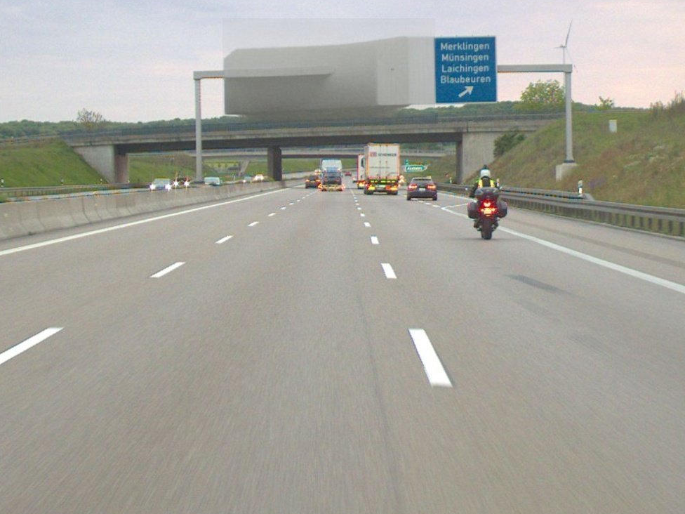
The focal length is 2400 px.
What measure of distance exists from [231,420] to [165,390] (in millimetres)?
2012

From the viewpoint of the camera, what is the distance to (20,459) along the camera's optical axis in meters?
12.7

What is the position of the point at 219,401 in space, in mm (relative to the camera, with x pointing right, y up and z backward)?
(-815, -948, -15944)

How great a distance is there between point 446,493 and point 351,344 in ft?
31.5

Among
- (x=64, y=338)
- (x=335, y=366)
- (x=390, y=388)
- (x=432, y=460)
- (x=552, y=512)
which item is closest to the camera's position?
(x=552, y=512)

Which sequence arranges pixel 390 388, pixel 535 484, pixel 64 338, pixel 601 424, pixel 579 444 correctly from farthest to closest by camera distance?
pixel 64 338 > pixel 390 388 > pixel 601 424 > pixel 579 444 > pixel 535 484

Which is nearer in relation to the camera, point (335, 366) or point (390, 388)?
point (390, 388)

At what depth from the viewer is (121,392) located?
16.5 metres

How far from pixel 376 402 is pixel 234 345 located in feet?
16.4

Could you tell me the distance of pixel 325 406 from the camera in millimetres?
15588

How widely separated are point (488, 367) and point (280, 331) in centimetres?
438

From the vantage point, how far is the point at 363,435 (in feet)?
45.8

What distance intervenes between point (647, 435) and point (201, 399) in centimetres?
339

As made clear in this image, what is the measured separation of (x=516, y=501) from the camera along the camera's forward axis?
36.8 ft

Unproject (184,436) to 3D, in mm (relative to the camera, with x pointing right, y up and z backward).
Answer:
(-904, -1024, -13846)

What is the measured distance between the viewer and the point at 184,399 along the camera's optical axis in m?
16.0

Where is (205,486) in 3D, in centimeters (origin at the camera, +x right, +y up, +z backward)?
(-66, -110, -1161)

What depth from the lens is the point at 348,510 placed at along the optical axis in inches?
433

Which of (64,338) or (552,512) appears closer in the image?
(552,512)

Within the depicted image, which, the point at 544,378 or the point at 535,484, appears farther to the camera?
the point at 544,378

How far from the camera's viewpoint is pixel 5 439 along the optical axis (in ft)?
44.8

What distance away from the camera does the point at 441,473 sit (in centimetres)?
1218

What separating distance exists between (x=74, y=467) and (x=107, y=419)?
2.41 metres
